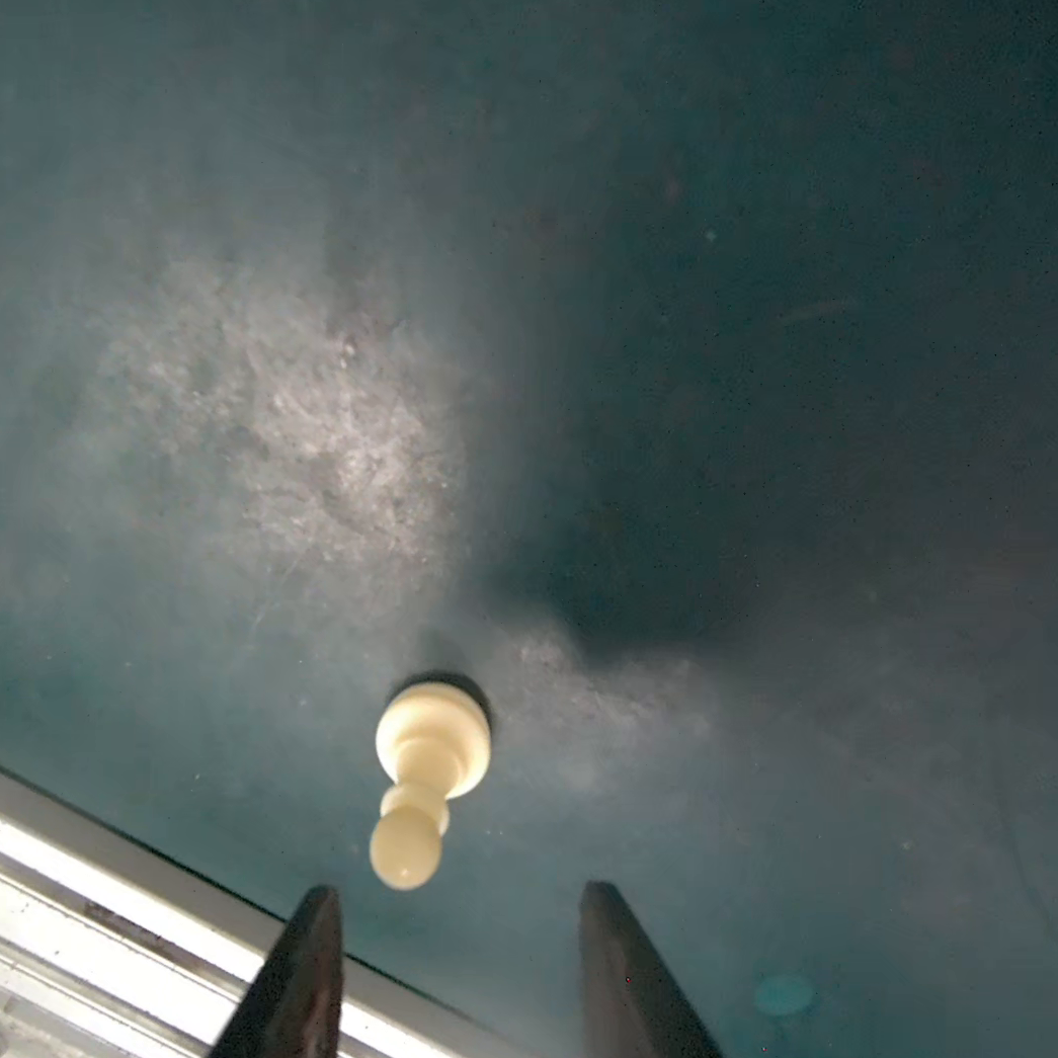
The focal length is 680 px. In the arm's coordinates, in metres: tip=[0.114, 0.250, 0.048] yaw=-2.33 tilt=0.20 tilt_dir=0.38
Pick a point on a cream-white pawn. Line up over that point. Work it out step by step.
Cream-white pawn: at (430, 742)
Where the gripper would land: (472, 787)
Offset right in the picture ≈ -0.008 m
Offset up in the picture ≈ 0.006 m
Picture right, in the arm's axes = (cos(yaw), sin(yaw)) = (cos(-2.33), sin(-2.33)) = (-0.688, -0.725)
Picture up, in the arm's axes = (-sin(yaw), cos(yaw)) = (0.725, -0.688)
Move = offset right · picture right + offset up · picture up = -0.008 · (-0.688, -0.725) + 0.006 · (0.725, -0.688) = (0.010, 0.002) m
Goal = tip + move = (0.114, 0.250) + (0.010, 0.002) = (0.124, 0.252) m
Length of the move = √(0.010² + 0.002²) = 0.010 m
Already lined up (within 0.02 m)? 0.010 < 0.02, so yes
